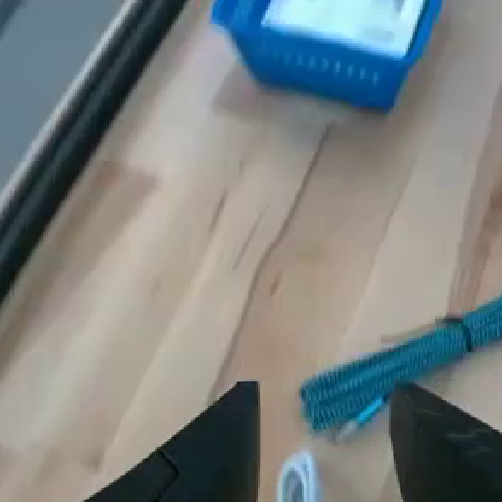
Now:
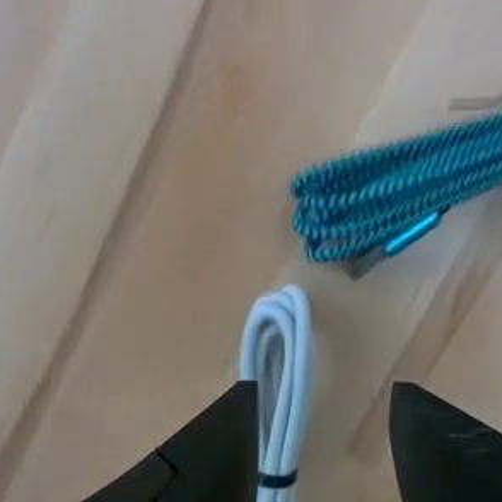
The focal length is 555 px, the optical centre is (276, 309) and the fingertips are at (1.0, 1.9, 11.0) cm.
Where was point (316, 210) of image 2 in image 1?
[316, 400]
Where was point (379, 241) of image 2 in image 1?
[353, 415]
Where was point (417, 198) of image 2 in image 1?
[372, 387]
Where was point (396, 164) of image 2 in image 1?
[358, 370]
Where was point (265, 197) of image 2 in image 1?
[285, 407]
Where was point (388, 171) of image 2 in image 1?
[354, 374]
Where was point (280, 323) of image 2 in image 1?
[299, 472]
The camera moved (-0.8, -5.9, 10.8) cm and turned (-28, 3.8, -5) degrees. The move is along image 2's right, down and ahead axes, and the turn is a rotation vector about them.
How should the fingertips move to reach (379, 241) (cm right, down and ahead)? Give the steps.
Same point in image 1: (353, 415)
Lens distortion: small
Without the rotation = (353, 415) rotated by (28, -3.8, 5) degrees = (319, 143)
Shift in y = 143 − 241 = -98 px
Pixels from centre = 143 − 309 = -166 px
Depth = (focal length × move down − pixels from centre × move ahead) / shift = (555 × (-5.9) − (-166) × 10.8) / (-98) = (-3274.5 − (-1792.8)) / (-98) = -1481.7 / (-98) = 15.1 cm
Right of the camera = (x − centre x) × depth / focal length = (379 − 276) × 15.1 / 555 = 2.8 cm
Down from the camera = (y − centre y) × depth / focal length = (241 − 309) × 15.1 / 555 = -1.9 cm
From the fingertips = (right, down, depth) − fingertips = (2.8, -1.9, 15.1) − (1.0, 1.9, 11.0) = (1.8, -3.8, 4.1) cm
Between the fingers? no
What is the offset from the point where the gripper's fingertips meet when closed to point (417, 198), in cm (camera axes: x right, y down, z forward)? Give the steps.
Same point in image 1: (372, 387)
Lens distortion: small
Without the rotation = (372, 387) rotated by (28, -3.8, 5) degrees = (343, 115)
Shift in y = 115 − 198 = -83 px
Pixels from centre = 115 − 309 = -194 px
Depth = (focal length × move down − pixels from centre × move ahead) / shift = (555 × (-5.9) − (-194) × 10.8) / (-83) = (-3274.5 − (-2095.2)) / (-83) = -1179.3 / (-83) = 14.2 cm
Right of the camera = (x − centre x) × depth / focal length = (417 − 276) × 14.2 / 555 = 3.6 cm
Down from the camera = (y − centre y) × depth / focal length = (198 − 309) × 14.2 / 555 = -2.8 cm
From the fingertips = (right, down, depth) − fingertips = (3.6, -2.8, 14.2) − (1.0, 1.9, 11.0) = (2.6, -4.7, 3.2) cm
Between the fingers? no
